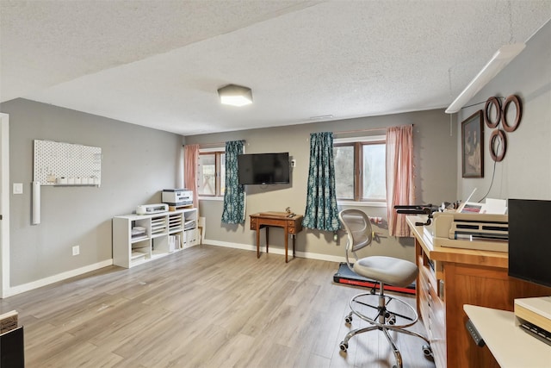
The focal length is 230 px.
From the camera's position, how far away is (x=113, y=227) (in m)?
3.78

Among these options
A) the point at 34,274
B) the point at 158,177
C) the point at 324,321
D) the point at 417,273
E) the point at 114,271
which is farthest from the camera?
the point at 158,177

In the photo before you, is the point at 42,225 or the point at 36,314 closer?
the point at 36,314

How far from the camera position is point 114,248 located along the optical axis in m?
3.76

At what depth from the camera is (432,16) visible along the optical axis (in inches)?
56.0

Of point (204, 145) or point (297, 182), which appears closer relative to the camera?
point (297, 182)

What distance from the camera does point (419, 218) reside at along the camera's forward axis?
2314 mm

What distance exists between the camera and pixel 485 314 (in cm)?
106

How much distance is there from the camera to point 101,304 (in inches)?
99.7

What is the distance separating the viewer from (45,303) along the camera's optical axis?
8.34 feet

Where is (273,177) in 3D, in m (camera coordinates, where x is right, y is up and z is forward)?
(-0.04, 0.12, 4.16)

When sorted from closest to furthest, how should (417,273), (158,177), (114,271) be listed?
(417,273), (114,271), (158,177)

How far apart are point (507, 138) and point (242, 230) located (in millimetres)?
3965

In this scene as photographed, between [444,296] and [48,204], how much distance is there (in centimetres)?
426

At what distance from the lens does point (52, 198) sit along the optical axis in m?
3.08

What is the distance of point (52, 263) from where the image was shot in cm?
308

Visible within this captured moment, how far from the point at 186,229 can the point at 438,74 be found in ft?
15.1

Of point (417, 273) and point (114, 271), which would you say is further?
point (114, 271)

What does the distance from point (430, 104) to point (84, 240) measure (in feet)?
17.1

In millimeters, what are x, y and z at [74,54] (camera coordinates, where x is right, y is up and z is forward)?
(-1271, 816, 1481)

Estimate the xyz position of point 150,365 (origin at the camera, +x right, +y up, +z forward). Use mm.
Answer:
(-906, -1314, 1695)

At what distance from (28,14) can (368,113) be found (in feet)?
11.5

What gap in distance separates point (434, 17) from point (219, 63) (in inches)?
61.1
